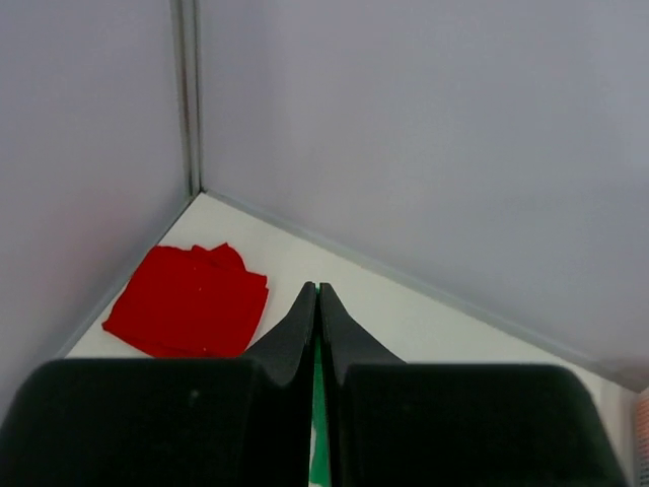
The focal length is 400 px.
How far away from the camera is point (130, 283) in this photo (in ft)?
2.137

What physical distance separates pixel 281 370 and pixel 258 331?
0.644 meters

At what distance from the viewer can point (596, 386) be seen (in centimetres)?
78.2

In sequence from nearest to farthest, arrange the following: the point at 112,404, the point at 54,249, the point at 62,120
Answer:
the point at 112,404
the point at 62,120
the point at 54,249

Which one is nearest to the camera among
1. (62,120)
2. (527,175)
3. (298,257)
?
(62,120)

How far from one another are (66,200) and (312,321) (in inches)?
20.21

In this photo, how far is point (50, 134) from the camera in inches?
16.95

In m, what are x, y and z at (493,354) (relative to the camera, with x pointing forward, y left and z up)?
(0.772, -0.327, -0.212)

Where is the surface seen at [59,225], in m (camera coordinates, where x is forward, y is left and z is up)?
(0.509, 0.344, 0.026)

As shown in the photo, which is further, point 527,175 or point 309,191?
point 309,191

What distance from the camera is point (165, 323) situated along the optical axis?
2.085ft

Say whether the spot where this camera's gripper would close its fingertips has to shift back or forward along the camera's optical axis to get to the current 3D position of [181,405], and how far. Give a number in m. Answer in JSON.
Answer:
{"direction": "back", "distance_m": 0.117}

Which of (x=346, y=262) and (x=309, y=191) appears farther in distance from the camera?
(x=346, y=262)

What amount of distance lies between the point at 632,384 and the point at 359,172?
69.3 centimetres

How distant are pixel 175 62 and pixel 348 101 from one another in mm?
265

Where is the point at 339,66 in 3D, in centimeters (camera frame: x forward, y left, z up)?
(53.9, -1.9, 24.4)

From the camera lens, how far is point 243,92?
62.6cm

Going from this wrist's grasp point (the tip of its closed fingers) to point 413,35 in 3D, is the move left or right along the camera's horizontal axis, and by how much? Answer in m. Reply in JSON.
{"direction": "right", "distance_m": 0.109}

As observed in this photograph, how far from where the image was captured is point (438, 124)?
551 millimetres

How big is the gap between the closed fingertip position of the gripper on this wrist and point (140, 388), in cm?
11.7

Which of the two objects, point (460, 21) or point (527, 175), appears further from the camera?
point (527, 175)

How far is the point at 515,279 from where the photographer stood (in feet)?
2.361

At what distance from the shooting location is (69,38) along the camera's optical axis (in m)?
0.401

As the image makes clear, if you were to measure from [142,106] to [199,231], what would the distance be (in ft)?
0.907

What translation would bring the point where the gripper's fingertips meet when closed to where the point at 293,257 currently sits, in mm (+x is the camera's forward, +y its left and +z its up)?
(646, 60, -5)

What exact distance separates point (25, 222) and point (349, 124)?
17.24 inches

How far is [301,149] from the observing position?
0.673 meters
